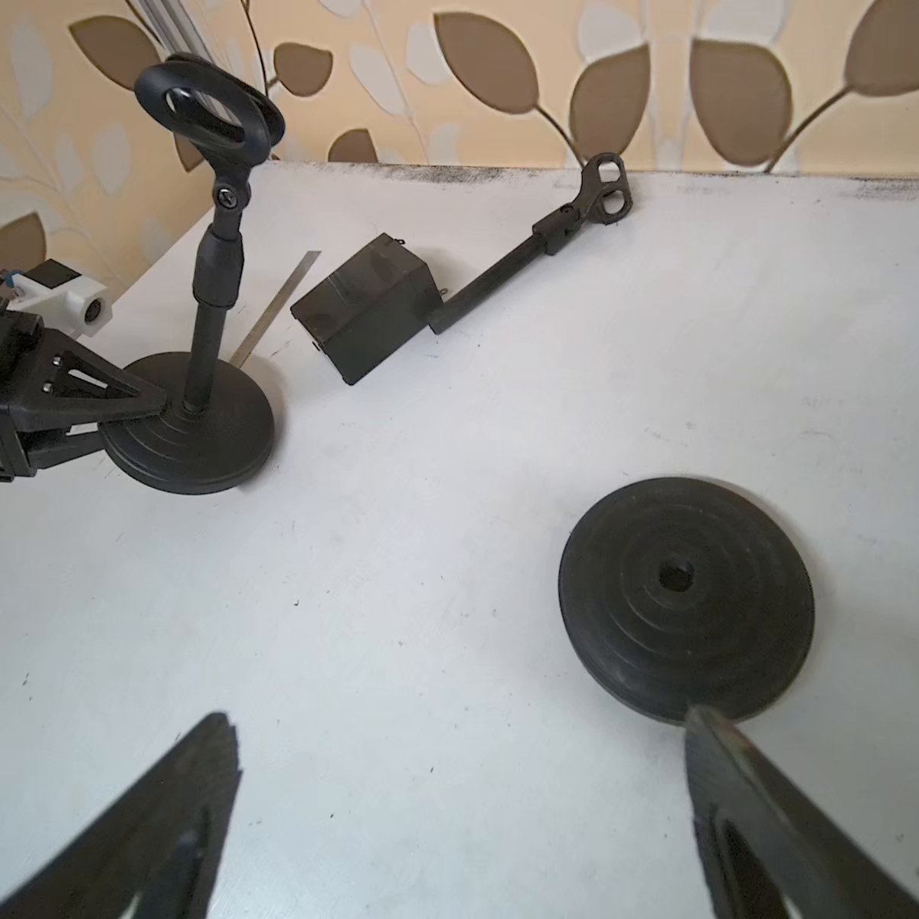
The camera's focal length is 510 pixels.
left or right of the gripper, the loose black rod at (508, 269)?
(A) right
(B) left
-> (A)
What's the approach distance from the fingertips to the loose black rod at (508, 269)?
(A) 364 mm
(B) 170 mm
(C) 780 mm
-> (A)
